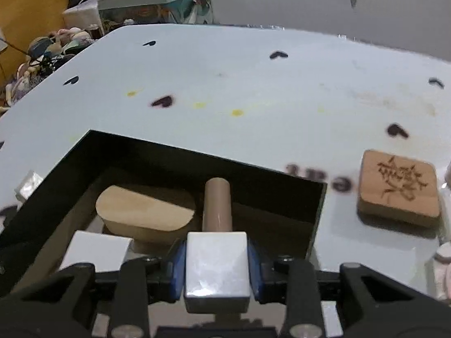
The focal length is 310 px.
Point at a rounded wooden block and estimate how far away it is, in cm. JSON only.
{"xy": [143, 210], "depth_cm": 23.2}
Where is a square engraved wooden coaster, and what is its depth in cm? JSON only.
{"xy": [399, 187], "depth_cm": 22.6}
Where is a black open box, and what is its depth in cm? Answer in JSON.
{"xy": [197, 157], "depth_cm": 21.0}
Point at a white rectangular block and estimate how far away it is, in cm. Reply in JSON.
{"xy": [98, 249], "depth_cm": 20.6}
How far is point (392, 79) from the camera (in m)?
0.38
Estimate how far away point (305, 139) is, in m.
0.31
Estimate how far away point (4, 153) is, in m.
0.35
